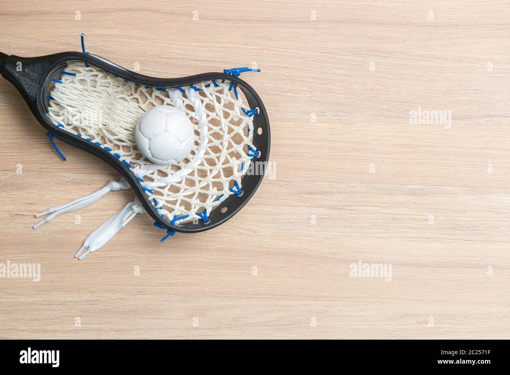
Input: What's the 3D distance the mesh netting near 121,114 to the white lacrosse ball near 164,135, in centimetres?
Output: Best guess: 6.1 centimetres.
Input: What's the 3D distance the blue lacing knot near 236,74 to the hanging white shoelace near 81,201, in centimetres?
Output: Best guess: 21.1 centimetres.
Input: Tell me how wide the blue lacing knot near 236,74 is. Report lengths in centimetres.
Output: I'd say 1.6 centimetres.
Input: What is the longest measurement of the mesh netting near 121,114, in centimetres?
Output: I'd guess 21.9 centimetres.
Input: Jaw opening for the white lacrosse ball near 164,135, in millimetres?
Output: Maybe 61 millimetres.
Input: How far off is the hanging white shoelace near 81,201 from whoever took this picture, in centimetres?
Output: That's 52.3 centimetres.
